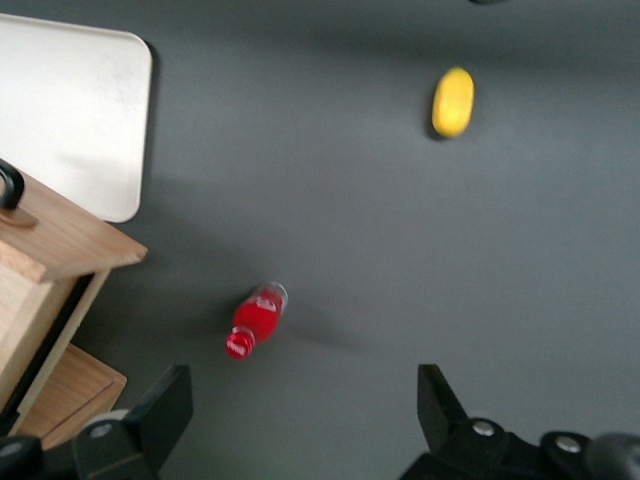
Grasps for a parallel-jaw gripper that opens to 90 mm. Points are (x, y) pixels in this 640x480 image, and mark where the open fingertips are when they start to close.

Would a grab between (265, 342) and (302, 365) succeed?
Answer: No

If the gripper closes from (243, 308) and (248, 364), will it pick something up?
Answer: Yes

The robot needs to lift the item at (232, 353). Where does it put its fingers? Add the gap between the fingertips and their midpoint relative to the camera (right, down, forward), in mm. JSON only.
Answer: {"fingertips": [[225, 324], [263, 348]], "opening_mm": 50, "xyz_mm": [-90, 108, 435]}

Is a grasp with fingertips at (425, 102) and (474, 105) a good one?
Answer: Yes

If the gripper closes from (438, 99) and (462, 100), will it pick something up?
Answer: No

